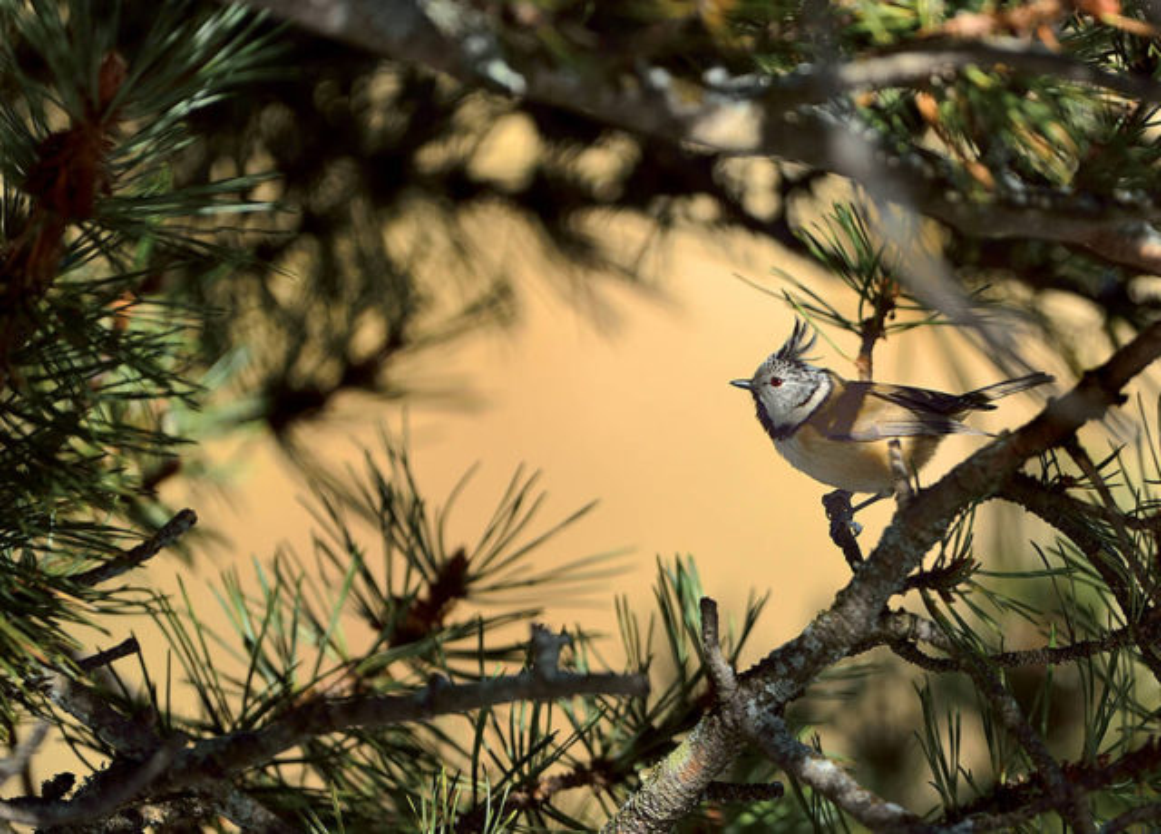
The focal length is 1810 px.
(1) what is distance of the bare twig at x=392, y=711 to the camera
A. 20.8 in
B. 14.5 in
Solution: A.
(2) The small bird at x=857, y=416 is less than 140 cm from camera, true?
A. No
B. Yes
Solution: B.
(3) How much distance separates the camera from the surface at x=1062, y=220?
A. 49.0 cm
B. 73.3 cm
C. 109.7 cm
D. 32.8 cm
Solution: A.
